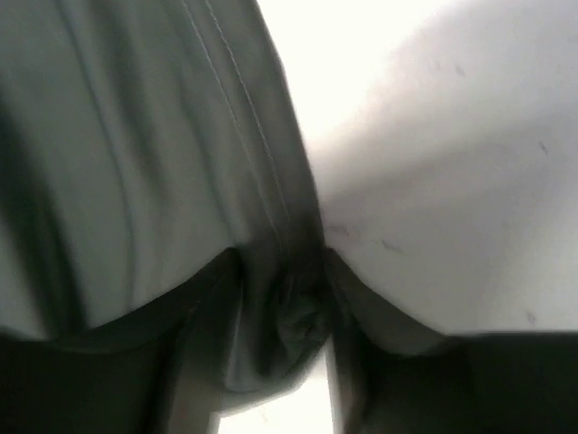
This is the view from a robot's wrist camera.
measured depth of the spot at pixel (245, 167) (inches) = 5.4
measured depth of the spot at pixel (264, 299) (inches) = 6.2
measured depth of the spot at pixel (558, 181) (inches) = 4.5
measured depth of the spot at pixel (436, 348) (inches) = 1.6
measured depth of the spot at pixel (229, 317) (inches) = 5.0
